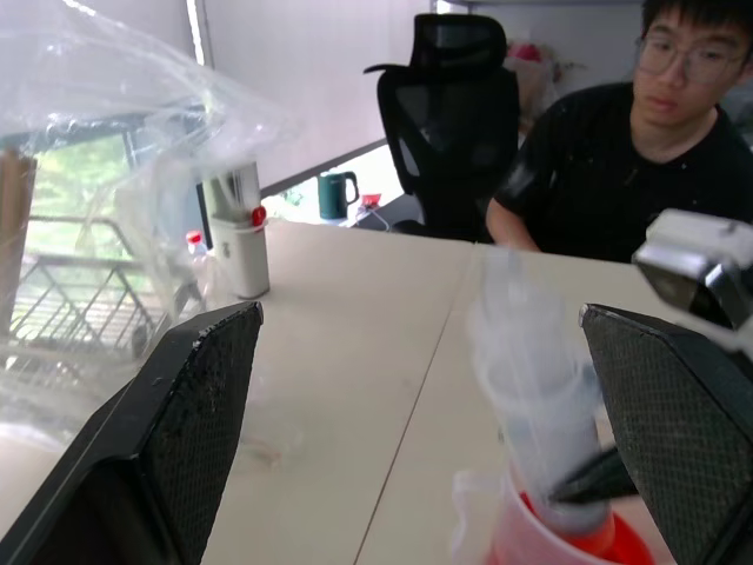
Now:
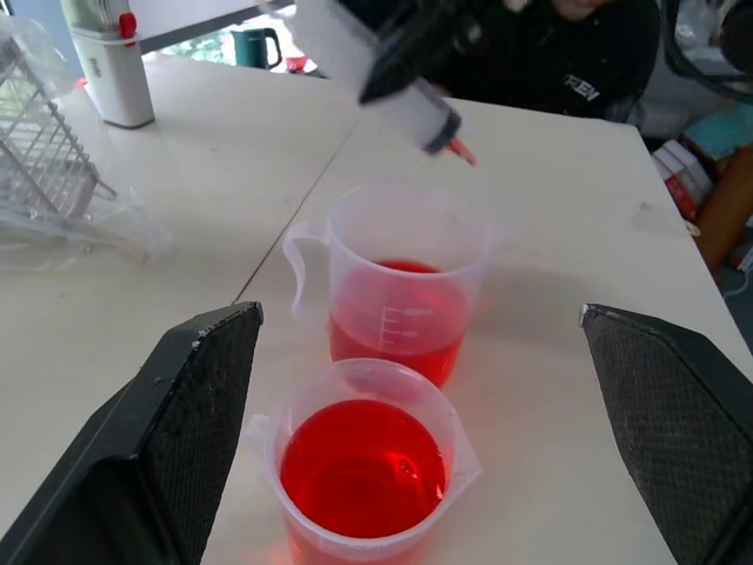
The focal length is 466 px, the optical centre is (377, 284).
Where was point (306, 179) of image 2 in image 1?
[422, 355]
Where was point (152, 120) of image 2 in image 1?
[268, 289]
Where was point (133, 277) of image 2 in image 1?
[268, 482]
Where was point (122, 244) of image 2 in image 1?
[256, 441]
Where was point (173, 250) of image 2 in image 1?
[303, 447]
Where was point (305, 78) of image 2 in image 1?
[402, 235]
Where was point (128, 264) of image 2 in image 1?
[262, 465]
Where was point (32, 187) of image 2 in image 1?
hidden
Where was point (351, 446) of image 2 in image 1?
out of view
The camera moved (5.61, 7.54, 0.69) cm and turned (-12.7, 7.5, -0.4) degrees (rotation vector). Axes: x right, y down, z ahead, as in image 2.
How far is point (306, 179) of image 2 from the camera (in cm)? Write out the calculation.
Match in image 1: (422, 355)
Lens distortion: small
Without the rotation = (422, 355) rotated by (12.7, -7.5, 0.4) degrees = (360, 251)
Parallax in y = 251 - 179 = 72 px
Pixels from centre = 251 - 284 = -33 px
Depth = (focal length × move down - pixels from centre × move ahead) / parallax = (466 × 7.54 - (-33) × 0.69) / 72 = (3513.64 - (-22.77)) / 72 = 3536.41 / 72 = 49.1 cm
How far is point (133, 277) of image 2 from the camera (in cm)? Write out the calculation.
Match in image 1: (268, 482)
Lens distortion: small
Without the rotation = (268, 482) rotated by (12.7, -7.5, 0.4) degrees = (210, 373)
Parallax in y = 373 - 277 = 96 px
Pixels from centre = 373 - 284 = 89 px
Depth = (focal length × move down - pixels from centre × move ahead) / parallax = (466 × 7.54 - 89 × 0.69) / 96 = (3513.64 - 61.41) / 96 = 3452.23 / 96 = 36.0 cm
